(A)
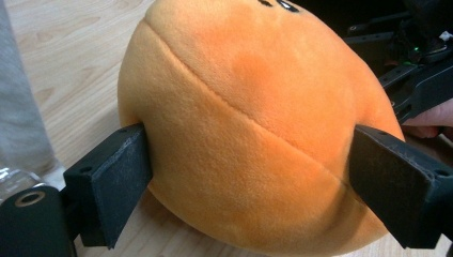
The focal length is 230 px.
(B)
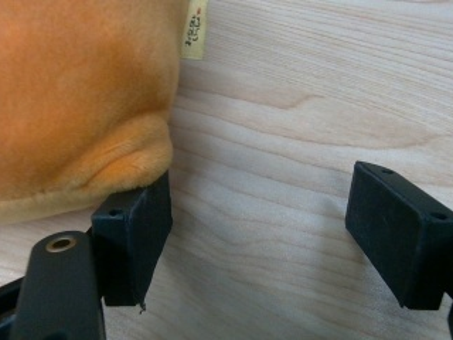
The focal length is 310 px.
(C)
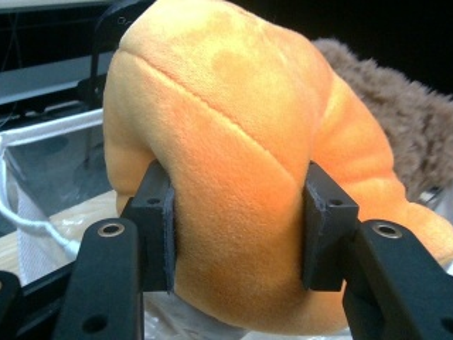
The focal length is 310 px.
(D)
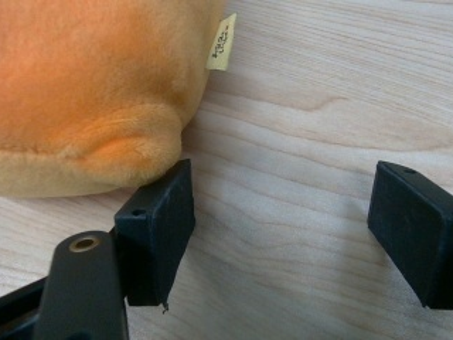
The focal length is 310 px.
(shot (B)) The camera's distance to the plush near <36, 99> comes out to 3 inches.
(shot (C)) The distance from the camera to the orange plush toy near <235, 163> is 3 inches.
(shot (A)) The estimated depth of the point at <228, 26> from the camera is 3 inches.
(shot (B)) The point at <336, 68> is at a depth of 6 inches.
